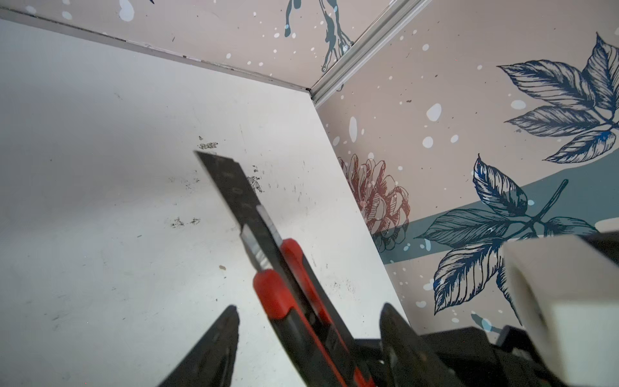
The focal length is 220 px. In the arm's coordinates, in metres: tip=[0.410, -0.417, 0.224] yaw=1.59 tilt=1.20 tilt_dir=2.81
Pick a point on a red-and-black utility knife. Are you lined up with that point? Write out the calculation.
Red-and-black utility knife: at (310, 328)
Spot straight below the gripper: (304, 314)
Offset right in the picture ≈ 0.006 m
Offset up in the picture ≈ -0.005 m
Picture right, in the arm's axes = (cos(yaw), sin(yaw)) = (cos(1.59), sin(1.59)) = (-0.019, 1.000)
Picture up, in the arm's axes = (-sin(yaw), cos(yaw)) = (-1.000, -0.019)
Move = offset right × picture right + offset up × picture up = 0.006 × (-0.019, 1.000) + (-0.005) × (-1.000, -0.019) = (0.005, 0.006) m
Goal = tip + move = (0.410, -0.417) + (0.005, 0.006) = (0.415, -0.411) m
Length of the move = √(0.005² + 0.006²) = 0.008 m
Lined up (within 0.02 m)? 0.008 < 0.02, so yes
